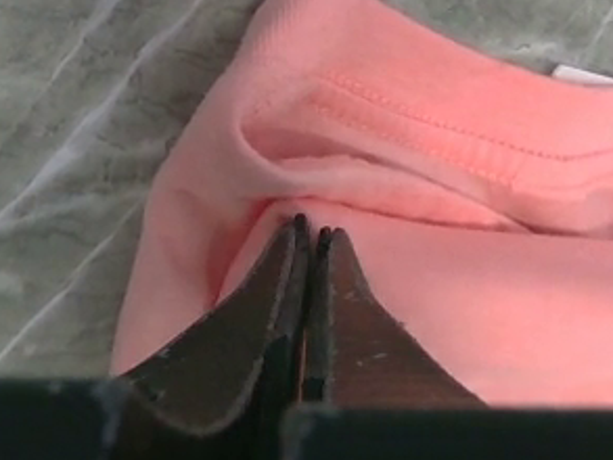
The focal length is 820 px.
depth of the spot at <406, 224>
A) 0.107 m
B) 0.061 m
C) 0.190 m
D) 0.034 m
C
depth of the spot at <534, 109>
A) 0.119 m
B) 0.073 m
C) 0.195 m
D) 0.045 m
C
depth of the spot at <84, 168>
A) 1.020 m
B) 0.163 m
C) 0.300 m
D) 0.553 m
B
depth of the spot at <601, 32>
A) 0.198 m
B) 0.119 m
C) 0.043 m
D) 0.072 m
A
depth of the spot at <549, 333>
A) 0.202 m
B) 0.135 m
A
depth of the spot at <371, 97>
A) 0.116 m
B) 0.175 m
B
